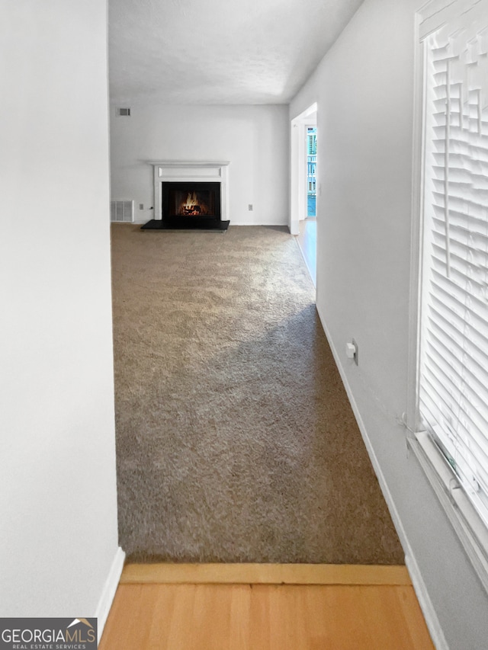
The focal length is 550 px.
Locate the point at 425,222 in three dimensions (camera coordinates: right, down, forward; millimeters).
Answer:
(597, -339, 1802)

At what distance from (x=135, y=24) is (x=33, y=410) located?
11.6ft

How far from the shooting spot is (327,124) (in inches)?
163

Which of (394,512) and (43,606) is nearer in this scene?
(43,606)

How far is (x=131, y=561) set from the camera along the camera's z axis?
1967mm

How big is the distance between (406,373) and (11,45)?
5.37 ft

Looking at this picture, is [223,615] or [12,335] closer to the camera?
[12,335]

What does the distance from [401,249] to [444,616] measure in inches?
49.1

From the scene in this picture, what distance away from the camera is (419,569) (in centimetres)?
183

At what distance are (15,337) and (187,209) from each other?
9924 millimetres

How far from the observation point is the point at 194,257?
7.45 metres

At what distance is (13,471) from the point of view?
107 cm

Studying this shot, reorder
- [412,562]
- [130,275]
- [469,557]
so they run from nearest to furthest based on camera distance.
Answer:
[469,557], [412,562], [130,275]

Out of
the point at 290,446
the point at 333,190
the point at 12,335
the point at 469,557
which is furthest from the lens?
the point at 333,190

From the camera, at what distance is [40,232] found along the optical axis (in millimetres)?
1184

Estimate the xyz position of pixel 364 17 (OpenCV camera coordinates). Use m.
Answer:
(0.61, -1.57, 2.78)

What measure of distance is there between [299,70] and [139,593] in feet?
17.1

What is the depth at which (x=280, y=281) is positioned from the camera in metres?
6.14

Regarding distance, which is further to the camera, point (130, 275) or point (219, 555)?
point (130, 275)

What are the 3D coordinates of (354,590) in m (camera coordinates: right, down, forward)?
(0.37, 0.89, 1.83)

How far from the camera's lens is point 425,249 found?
1821 mm

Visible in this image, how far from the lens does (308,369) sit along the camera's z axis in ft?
12.3

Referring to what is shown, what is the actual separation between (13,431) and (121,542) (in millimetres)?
1164
